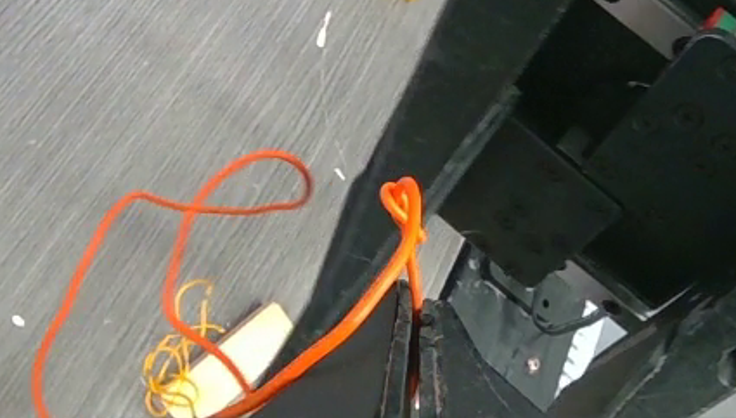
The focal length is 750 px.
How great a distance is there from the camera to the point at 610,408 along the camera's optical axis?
0.512 feet

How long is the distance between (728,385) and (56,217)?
0.31 metres

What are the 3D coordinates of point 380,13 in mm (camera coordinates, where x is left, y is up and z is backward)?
(-9, 127, -488)

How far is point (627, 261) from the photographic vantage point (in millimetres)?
181

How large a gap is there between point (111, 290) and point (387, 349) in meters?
0.29

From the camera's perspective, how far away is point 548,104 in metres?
0.17

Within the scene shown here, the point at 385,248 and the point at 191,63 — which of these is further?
the point at 191,63

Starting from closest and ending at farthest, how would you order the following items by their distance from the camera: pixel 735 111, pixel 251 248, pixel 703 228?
pixel 735 111
pixel 703 228
pixel 251 248

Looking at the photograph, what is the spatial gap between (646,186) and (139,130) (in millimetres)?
289

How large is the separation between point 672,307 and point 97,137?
0.30 metres

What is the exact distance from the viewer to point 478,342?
480 millimetres

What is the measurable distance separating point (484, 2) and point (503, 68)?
0.043ft

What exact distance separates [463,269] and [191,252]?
18.0 cm

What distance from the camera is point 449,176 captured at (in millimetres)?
159

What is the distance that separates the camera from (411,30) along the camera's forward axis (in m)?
0.50

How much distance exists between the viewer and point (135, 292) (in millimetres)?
372

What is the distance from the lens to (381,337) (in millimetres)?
109

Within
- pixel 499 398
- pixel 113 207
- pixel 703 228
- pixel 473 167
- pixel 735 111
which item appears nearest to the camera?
pixel 499 398

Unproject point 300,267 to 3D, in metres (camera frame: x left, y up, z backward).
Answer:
(0.036, -0.033, -0.421)

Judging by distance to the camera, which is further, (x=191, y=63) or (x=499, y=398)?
(x=191, y=63)

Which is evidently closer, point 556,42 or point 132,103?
point 556,42

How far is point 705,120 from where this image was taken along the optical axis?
14.5 centimetres

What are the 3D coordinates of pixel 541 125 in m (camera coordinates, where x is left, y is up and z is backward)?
(-0.041, 0.019, -0.172)
